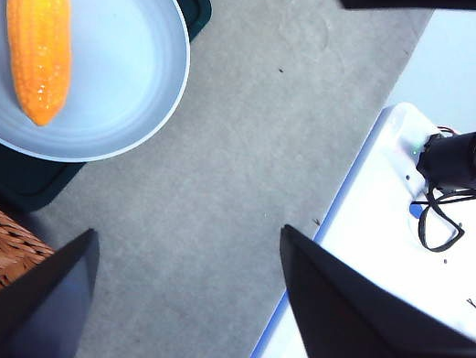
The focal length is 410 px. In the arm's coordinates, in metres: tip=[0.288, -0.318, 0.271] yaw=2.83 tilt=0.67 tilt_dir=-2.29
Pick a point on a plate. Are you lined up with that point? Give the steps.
Plate: pixel (128, 38)
Where the gripper would land if lowered vertically: (104, 243)
Offset right in the picture ≈ 0.013 m
Offset up in the picture ≈ 0.183 m
Picture right, in the arm's axes = (cos(yaw), sin(yaw)) = (cos(2.83), sin(2.83)) = (-0.952, 0.307)
Picture up, in the arm's axes = (-sin(yaw), cos(yaw)) = (-0.307, -0.952)
Move = offset right · picture right + offset up · picture up = 0.013 · (-0.952, 0.307) + 0.183 · (-0.307, -0.952) = (-0.069, -0.170) m
Target = tip + move = (0.288, -0.318) + (-0.069, -0.170) = (0.219, -0.488) m
Distance to move = √((-0.069)² + (-0.170)²) = 0.183 m
Lined up (within 0.02 m)? 0.183 ≥ 0.02, so no
